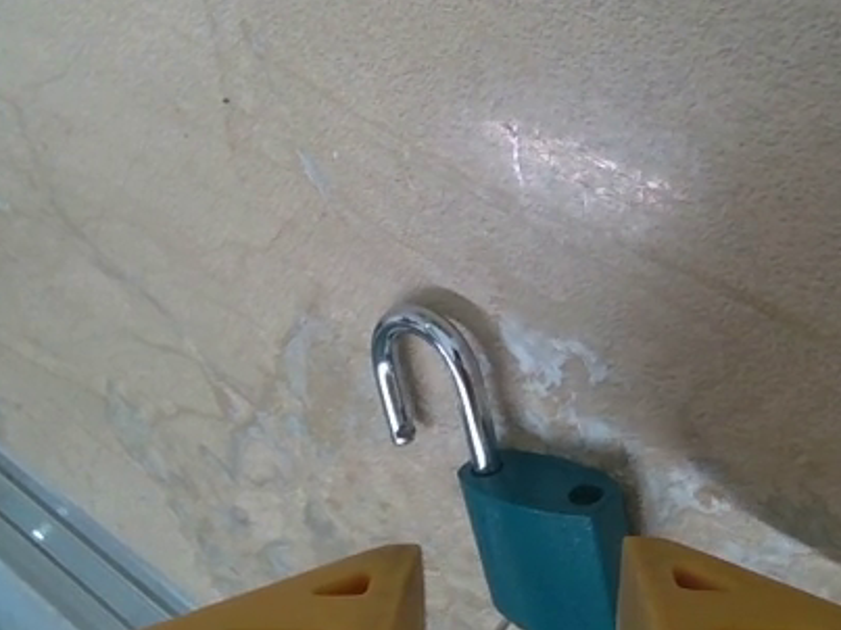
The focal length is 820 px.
The separation between the fingertips and the padlock at [545, 555] measures 17 millimeters.
